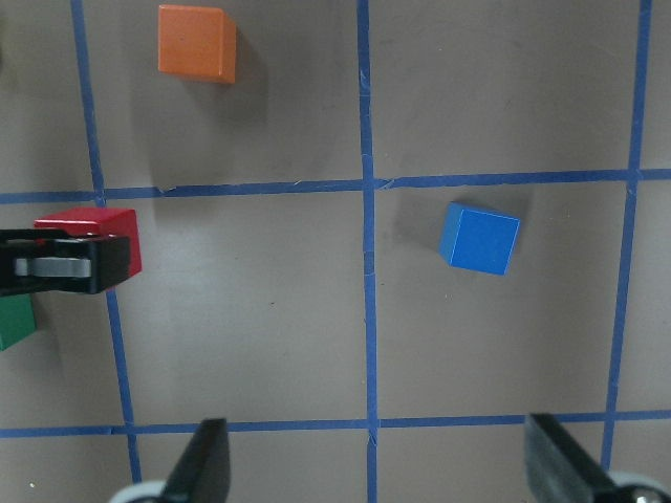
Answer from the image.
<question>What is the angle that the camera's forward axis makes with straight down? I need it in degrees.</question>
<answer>12</answer>
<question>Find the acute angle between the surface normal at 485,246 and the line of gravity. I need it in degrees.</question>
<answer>2</answer>
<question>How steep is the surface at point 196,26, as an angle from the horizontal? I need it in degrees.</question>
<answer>3</answer>
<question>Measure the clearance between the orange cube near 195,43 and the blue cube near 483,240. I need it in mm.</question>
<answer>208</answer>
